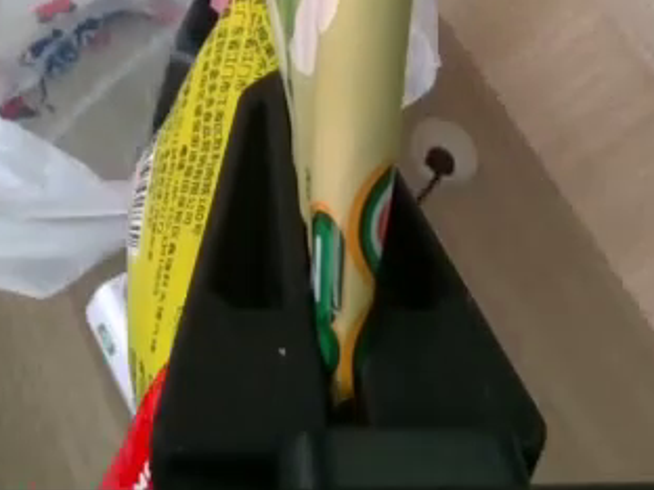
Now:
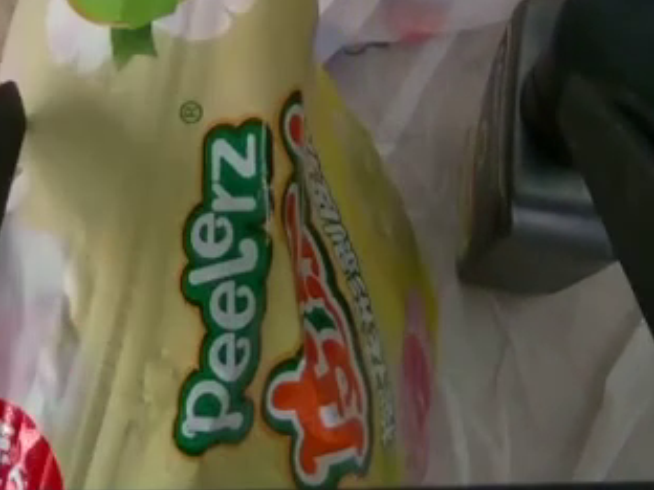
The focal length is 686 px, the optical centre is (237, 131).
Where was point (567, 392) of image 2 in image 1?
hidden
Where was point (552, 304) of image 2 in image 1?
hidden
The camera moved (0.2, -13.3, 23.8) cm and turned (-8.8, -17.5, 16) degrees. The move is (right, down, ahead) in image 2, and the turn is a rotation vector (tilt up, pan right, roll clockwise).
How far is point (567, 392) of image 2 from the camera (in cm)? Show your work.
In image 1: hidden, so can't triangulate
Estimated depth ≈ 21.9 cm
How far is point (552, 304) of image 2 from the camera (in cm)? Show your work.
In image 1: hidden, so can't triangulate
Estimated depth ≈ 22.9 cm
